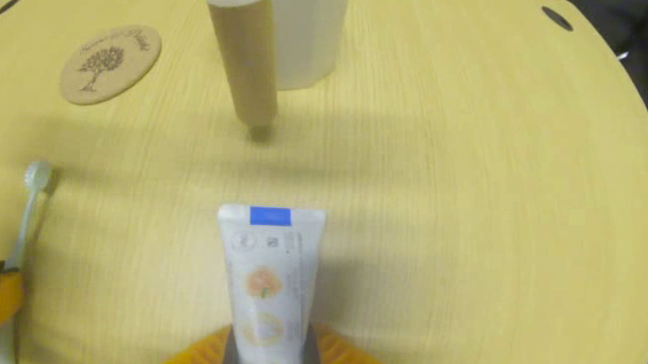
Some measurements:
Can you tell how far the spot at pixel (23, 221) is from the camera? Reply in plain English.
Estimated at 131 mm.
Give me the direct distance from the spot at pixel (23, 221) to the spot at pixel (353, 248). Reply in plain English.
It's about 206 mm.
Which of these is closer to the viewer: the spot at pixel (350, 292) or the spot at pixel (296, 251)? Reply in plain English.
Going with the spot at pixel (296, 251).
How far off is the spot at pixel (353, 248) from whoever took this picture? Reply in plain English.
That's 157 mm.
What depth does the camera see the spot at pixel (176, 160) at? Reply in plain English.
The spot at pixel (176, 160) sits about 165 mm away.
